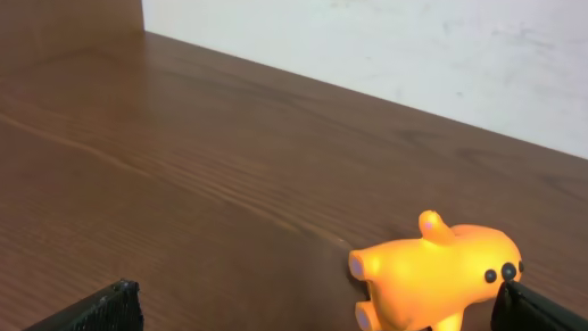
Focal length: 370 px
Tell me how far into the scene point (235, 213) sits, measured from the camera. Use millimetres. Approximately 352 mm
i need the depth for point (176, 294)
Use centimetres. Approximately 27.5 cm
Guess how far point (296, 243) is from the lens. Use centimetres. Approximately 32.9 cm
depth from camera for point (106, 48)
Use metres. Approximately 0.634 m
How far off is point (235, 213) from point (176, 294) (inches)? Approximately 3.8 in
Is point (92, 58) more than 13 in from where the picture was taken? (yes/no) Yes
